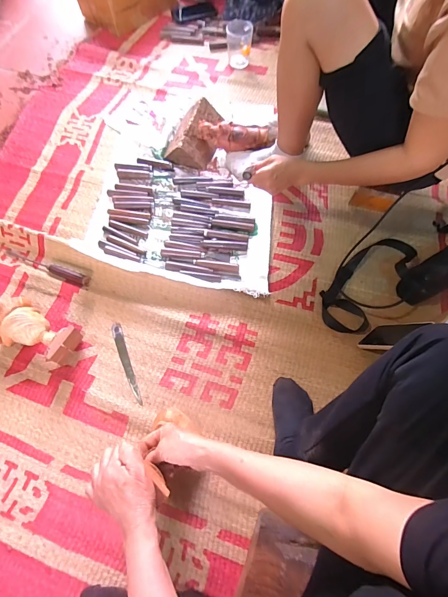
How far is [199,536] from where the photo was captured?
1.890 ft

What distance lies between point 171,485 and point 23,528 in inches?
10.78

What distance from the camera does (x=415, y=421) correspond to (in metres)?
0.355

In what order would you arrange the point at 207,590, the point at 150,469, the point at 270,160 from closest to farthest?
the point at 150,469 < the point at 207,590 < the point at 270,160

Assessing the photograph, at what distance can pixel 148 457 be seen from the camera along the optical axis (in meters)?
0.487

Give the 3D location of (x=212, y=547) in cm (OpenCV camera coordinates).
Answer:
(-2.0, 44.9, 56.8)

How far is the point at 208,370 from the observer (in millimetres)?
699

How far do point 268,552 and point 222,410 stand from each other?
0.803 feet

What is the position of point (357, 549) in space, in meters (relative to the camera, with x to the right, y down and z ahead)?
(0.127, 0.240, 0.301)

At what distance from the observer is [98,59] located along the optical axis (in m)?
1.060

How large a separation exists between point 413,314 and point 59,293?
846mm

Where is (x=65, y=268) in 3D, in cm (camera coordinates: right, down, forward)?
(-39.5, -7.6, 78.5)

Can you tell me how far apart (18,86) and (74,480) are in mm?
1183

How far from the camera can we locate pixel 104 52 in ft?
3.505

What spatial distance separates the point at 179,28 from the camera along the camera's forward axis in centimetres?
110.3

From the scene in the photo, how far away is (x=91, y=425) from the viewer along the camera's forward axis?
65.4 cm

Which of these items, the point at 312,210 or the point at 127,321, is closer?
the point at 127,321

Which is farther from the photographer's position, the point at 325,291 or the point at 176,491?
the point at 325,291

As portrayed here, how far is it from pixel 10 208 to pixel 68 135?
0.291 meters

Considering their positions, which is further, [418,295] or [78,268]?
[78,268]

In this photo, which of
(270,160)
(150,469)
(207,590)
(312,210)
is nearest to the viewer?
(150,469)

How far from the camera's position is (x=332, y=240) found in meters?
0.807

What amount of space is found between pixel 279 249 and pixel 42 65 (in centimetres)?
103.7
